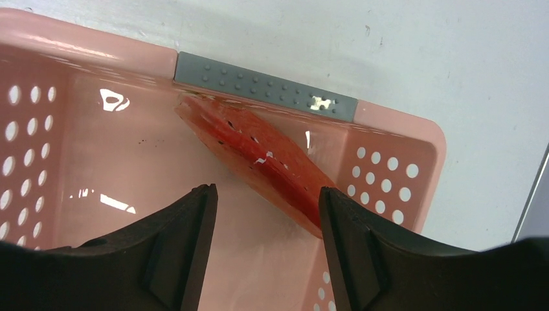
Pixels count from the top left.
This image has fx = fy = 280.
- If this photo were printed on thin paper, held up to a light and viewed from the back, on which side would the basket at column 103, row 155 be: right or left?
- right
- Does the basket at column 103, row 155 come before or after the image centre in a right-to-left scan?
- after
